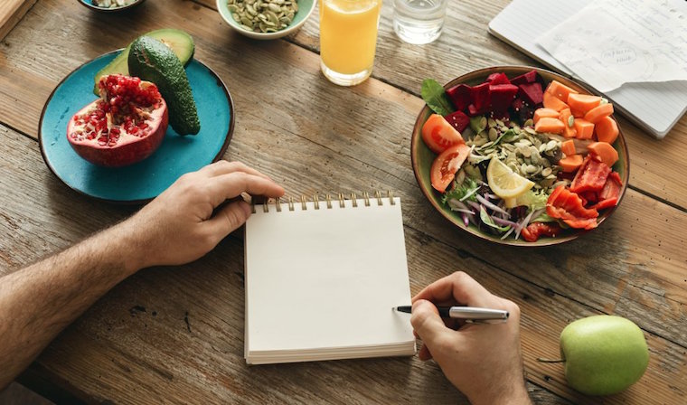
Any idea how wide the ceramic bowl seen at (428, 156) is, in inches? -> 9.5 in
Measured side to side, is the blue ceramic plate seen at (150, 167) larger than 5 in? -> yes
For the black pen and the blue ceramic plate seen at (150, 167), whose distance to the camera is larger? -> the blue ceramic plate
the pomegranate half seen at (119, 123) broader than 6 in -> no
